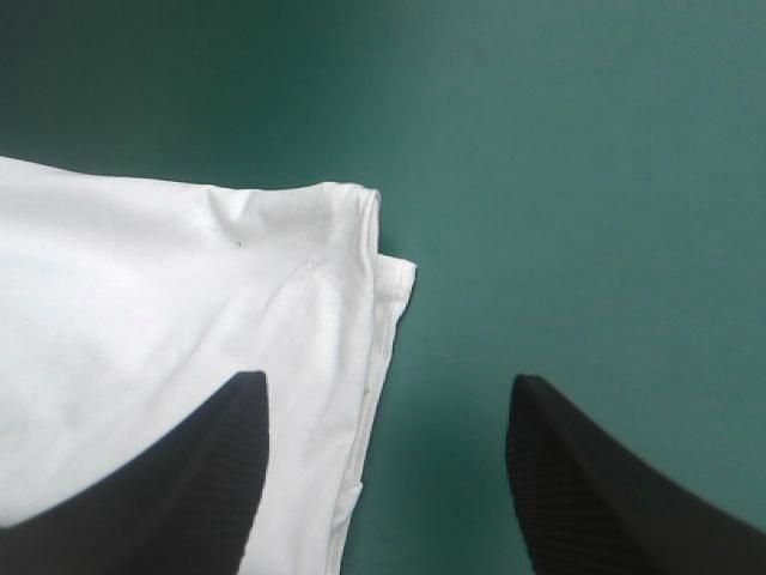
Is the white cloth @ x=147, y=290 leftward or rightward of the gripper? left
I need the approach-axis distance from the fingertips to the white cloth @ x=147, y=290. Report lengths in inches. 7.0 inches
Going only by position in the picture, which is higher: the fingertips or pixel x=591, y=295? pixel x=591, y=295
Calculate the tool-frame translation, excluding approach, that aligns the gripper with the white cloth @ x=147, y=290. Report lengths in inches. left by 4.8 inches / down by 2.0 inches
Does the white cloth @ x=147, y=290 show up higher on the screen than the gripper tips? yes
